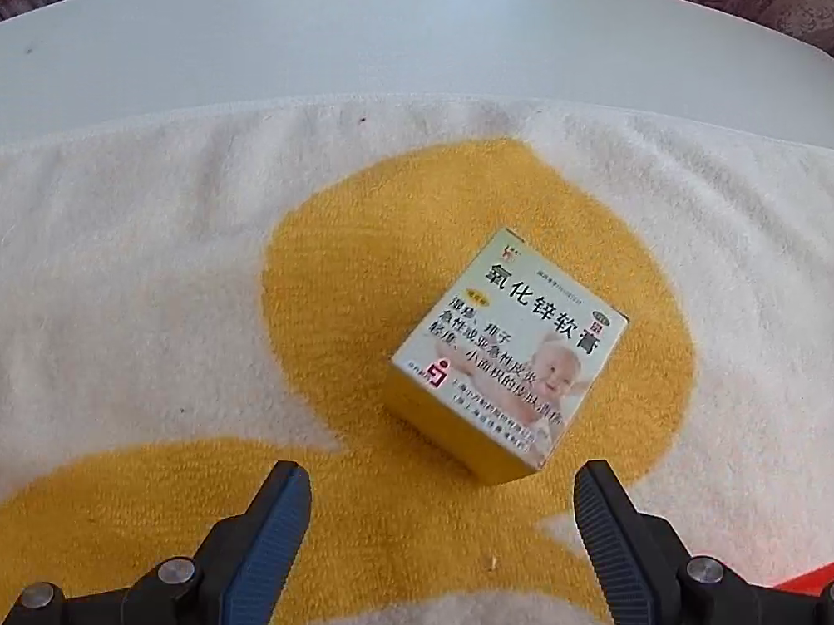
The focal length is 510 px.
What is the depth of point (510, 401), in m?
0.120
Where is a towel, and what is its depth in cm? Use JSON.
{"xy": [71, 348], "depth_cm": 14.4}
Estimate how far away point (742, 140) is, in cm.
23.8
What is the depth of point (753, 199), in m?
0.220
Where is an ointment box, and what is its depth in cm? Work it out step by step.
Location: (496, 371)
Endpoints: (433, 307), (576, 415)
Apparent size = sqrt((576 - 433)^2 + (415 - 307)^2) = 179 px
Real size: about 4.4 cm
Depth = focal length * real size / apparent size = 510 * 4.4 / 179 = 12.5 cm
